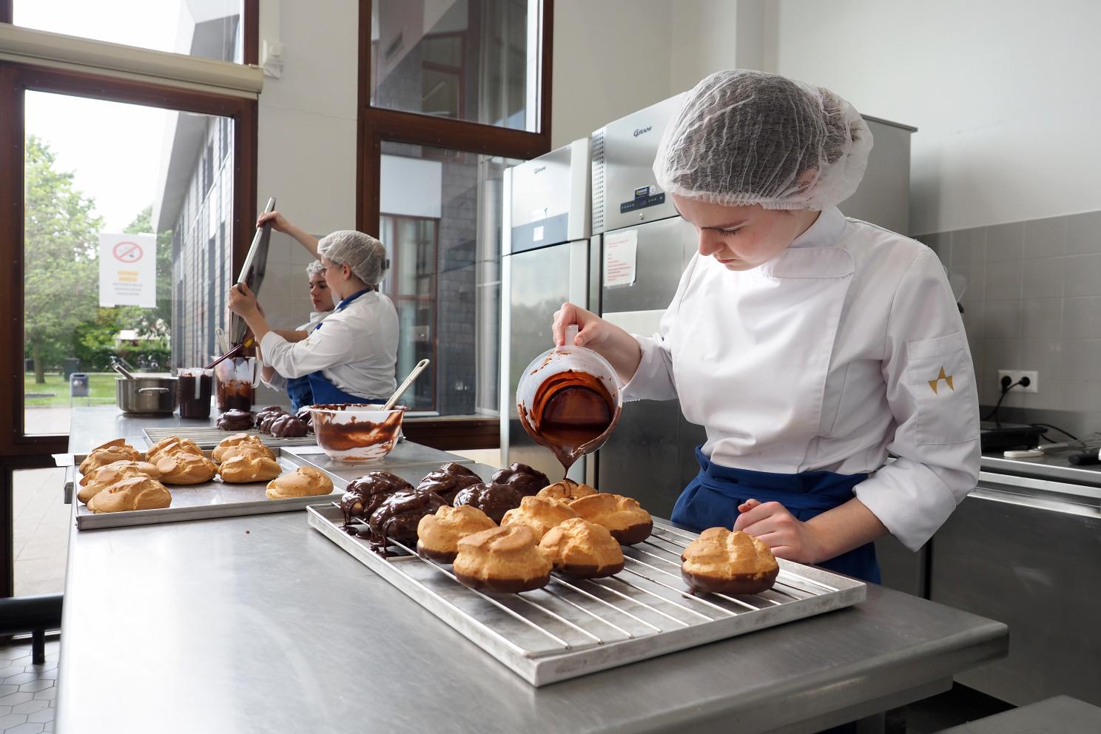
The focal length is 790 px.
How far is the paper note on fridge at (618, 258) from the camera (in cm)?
365.2
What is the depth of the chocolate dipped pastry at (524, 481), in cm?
138.0
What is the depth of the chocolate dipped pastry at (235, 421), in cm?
281.1
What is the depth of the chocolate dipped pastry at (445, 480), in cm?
137.4
